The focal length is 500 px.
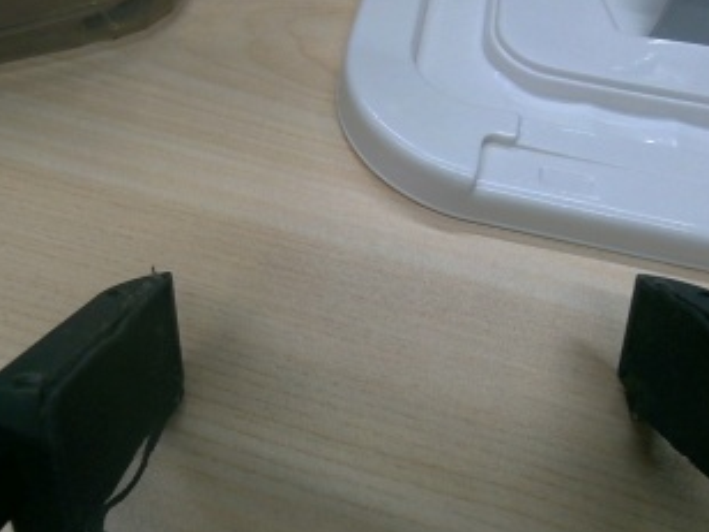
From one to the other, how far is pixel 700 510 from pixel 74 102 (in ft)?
0.553

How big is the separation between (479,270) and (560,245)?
0.020 meters

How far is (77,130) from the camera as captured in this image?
130 mm

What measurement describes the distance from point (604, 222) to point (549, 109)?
3.5cm

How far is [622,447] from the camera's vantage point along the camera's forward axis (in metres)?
0.092

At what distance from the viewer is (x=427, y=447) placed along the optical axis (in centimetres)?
9.2

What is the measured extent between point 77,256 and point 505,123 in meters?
0.101

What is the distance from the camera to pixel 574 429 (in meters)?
0.094

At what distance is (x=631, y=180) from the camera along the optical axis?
10.8 cm

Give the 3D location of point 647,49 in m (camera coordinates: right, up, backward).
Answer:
(0.074, 0.055, -0.125)

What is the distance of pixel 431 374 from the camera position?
99 mm

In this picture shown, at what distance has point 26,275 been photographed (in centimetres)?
11.0

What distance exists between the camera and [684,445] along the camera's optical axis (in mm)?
73

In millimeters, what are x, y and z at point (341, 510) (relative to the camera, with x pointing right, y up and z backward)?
(-2, -43, -88)

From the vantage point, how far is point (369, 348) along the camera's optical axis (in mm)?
102

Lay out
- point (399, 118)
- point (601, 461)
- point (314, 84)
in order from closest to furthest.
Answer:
point (601, 461), point (399, 118), point (314, 84)

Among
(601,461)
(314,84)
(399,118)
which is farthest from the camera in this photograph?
(314,84)

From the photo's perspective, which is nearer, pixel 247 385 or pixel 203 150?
pixel 247 385

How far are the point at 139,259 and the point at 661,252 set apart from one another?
0.115 meters

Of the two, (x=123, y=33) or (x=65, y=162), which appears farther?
(x=123, y=33)

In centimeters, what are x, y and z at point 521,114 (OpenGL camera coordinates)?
(4.1, 3.8, -12.3)

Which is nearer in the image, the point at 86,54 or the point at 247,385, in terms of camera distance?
the point at 247,385

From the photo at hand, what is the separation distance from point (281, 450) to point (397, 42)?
99 mm
